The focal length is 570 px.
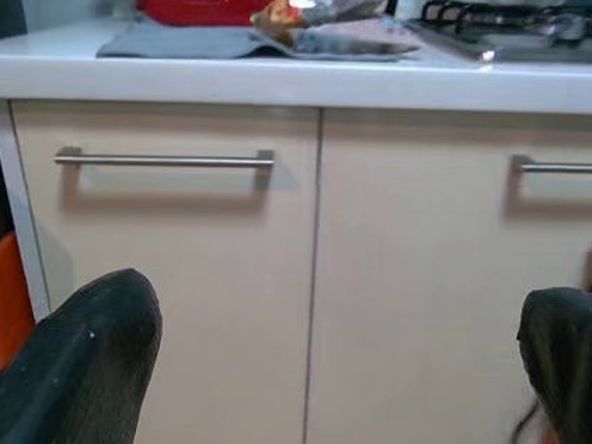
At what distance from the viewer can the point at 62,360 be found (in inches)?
2.66

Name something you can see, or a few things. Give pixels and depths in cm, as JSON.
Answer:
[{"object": "wrapped packet", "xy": [326, 0], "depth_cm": 56.7}, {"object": "cream cabinet", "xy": [310, 335], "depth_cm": 63.0}]

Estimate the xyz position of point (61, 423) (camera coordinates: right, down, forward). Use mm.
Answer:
(-26, 22, 62)

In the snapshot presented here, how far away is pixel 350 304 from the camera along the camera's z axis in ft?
2.017

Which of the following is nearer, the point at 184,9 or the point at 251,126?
the point at 251,126

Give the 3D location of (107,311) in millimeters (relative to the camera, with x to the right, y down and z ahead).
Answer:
(-27, 13, 80)

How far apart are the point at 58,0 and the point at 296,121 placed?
0.660m

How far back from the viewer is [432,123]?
1.764 ft

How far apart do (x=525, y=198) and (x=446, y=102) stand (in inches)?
5.22

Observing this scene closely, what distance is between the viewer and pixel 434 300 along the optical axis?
0.612 m

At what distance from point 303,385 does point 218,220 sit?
22.9cm

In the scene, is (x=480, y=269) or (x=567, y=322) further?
(x=480, y=269)

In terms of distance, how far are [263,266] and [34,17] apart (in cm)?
69.4

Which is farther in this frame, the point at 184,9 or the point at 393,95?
the point at 184,9

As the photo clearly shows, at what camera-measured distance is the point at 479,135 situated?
1.778ft

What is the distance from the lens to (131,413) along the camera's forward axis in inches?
3.41

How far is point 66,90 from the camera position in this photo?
20.23 inches

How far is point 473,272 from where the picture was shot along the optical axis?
0.599m
